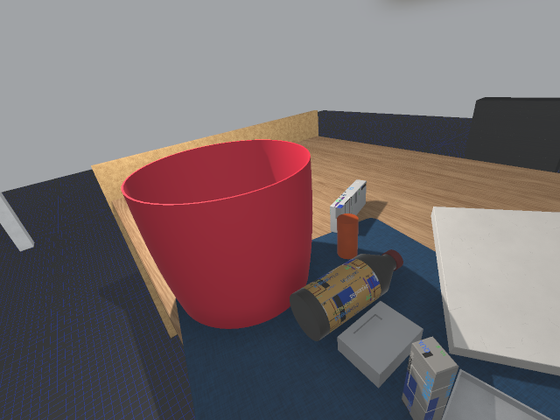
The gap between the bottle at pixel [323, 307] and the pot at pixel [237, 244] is 0.4 inches.
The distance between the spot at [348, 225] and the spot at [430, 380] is 9.9 inches.
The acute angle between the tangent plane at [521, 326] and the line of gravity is 73 degrees.
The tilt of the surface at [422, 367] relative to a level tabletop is 90 degrees.
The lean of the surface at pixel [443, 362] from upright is 90 degrees.
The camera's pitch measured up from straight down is 62 degrees.
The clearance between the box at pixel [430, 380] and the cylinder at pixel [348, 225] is 8.8 inches.
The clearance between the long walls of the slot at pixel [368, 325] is 0.4 inches.
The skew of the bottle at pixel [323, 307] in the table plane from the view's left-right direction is 33 degrees.
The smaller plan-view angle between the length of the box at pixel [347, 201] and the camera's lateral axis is 55 degrees.
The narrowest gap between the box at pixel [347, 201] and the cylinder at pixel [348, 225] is 1.7 inches.
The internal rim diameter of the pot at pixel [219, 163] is 9.8 inches.
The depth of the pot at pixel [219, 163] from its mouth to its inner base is 7.9 inches.
